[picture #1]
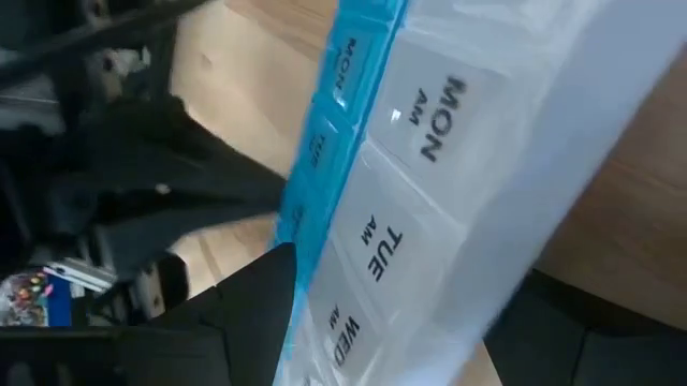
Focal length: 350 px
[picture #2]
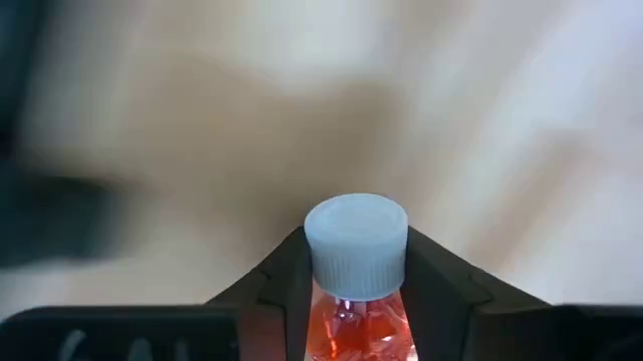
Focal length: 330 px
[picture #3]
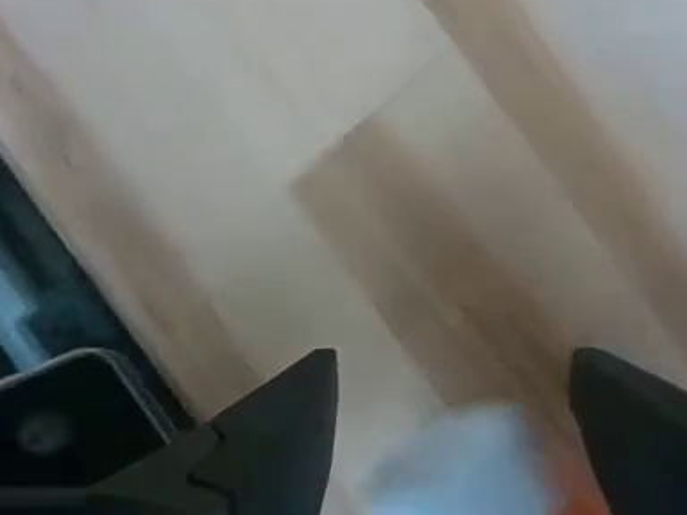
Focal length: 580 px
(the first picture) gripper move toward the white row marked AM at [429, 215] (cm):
right: 0.7 / up: 2.6 / back: 2.8
